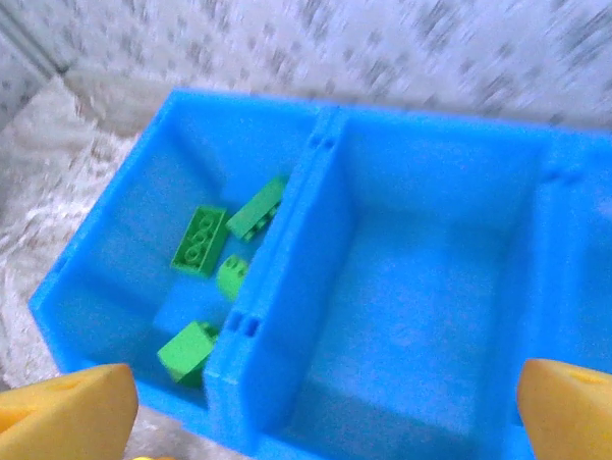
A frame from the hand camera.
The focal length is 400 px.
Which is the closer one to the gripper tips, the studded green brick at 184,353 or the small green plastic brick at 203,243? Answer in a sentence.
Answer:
It's the studded green brick that's closer.
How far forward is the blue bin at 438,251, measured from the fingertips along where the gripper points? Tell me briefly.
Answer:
22.8 centimeters more.
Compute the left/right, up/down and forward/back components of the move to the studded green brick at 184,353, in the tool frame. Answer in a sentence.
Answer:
Using the gripper's own axes, the move from the fingertips to the studded green brick at 184,353 is 10.6 centimeters to the left, 14.2 centimeters down and 16.5 centimeters forward.
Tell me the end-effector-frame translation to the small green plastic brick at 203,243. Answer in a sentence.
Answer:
It's 11.0 centimeters to the left, 9.4 centimeters down and 25.6 centimeters forward.
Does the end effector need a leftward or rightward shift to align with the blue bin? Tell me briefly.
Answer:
Should be right.
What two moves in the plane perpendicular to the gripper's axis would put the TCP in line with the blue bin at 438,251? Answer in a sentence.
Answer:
The sideways and vertical offset from the gripper's axis to the blue bin at 438,251 is 9.8 centimeters to the right and 8.8 centimeters down.
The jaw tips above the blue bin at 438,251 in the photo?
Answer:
No.
